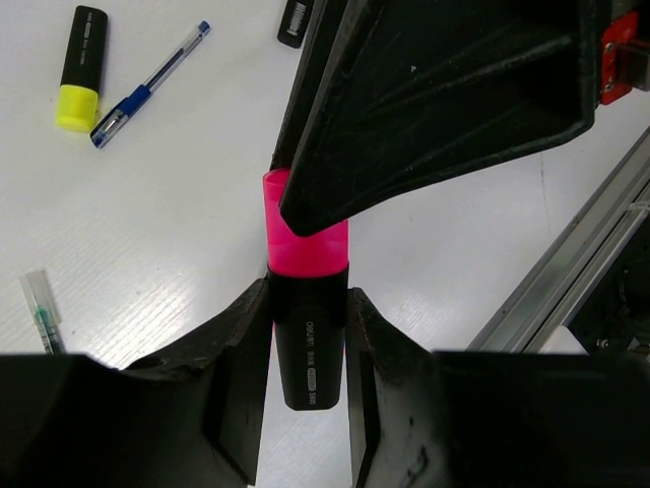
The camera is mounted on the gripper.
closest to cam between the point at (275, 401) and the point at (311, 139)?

The point at (311, 139)

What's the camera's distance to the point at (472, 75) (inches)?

3.5 inches

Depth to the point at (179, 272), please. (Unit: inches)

13.2 inches

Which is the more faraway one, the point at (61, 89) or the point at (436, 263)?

The point at (436, 263)

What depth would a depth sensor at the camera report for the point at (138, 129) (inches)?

13.3 inches

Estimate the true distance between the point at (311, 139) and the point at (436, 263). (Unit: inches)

13.0 inches

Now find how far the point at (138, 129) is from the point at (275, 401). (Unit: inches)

10.3 inches

